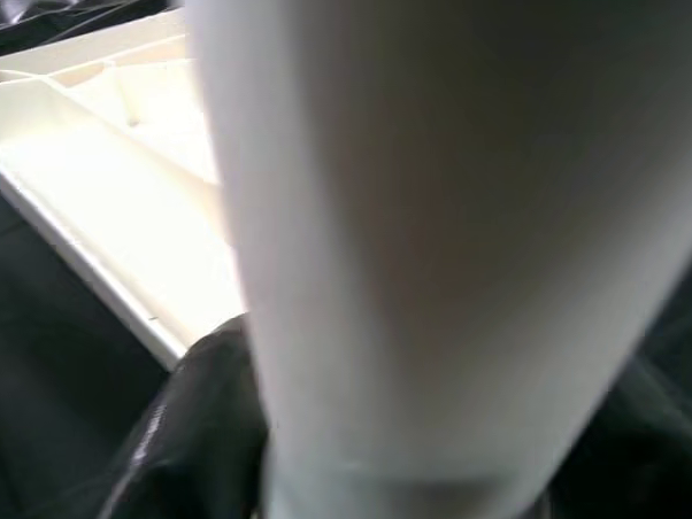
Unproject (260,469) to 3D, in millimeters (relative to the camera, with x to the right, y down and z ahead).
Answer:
(-12, 29, 65)

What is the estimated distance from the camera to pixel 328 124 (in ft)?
0.16

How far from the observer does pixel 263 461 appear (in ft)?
0.21

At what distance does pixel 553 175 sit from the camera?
0.05 meters

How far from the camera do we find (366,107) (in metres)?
0.05

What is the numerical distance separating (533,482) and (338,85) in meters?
0.06

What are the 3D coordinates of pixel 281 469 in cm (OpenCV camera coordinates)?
(-0.9, 2.9, 6.4)

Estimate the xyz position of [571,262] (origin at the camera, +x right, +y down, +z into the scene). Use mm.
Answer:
(26, 0, 52)

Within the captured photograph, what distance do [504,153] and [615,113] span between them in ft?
0.04

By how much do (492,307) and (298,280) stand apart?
0.02 metres

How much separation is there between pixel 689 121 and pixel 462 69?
25 millimetres

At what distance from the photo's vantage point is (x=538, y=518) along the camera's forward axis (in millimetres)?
64

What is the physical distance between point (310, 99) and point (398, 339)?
0.099ft

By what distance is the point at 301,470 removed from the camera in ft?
0.20

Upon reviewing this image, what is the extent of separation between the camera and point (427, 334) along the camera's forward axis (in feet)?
0.19

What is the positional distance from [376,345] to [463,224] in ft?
0.07

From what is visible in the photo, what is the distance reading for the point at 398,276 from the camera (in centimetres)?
5.4

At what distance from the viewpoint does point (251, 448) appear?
0.204 ft
